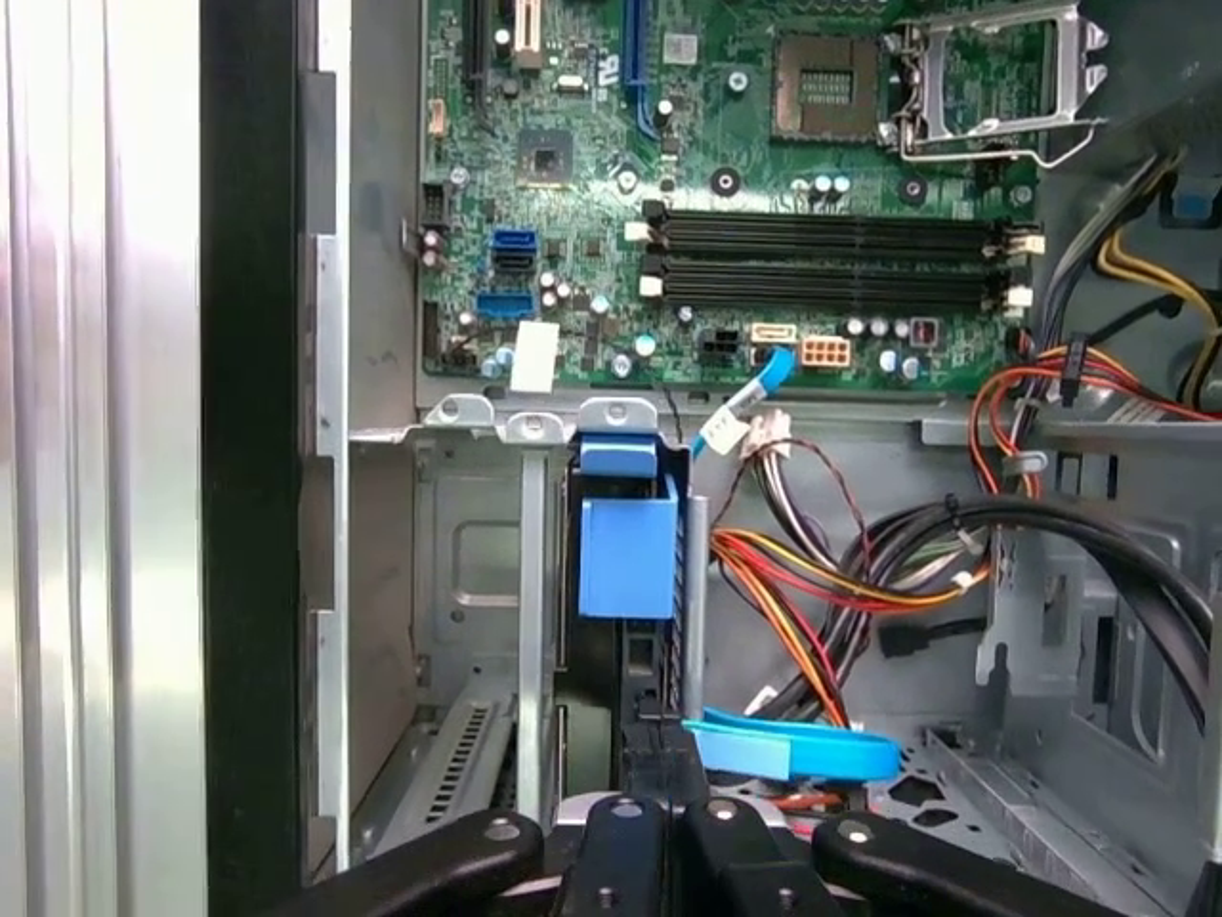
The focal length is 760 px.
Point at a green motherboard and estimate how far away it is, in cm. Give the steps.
Pixel: (663, 180)
Opposite edges: (423, 189), (1034, 198)
Apparent size = √((1034 - 423)² + (198 - 189)²) = 611 px
Actual size ≈ 24.4 cm
Distance = focal length · actual size / apparent size = 760 · 24.4 / 611 = 30.4 cm
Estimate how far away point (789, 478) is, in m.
0.319
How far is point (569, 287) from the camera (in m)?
0.302
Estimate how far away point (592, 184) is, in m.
0.301
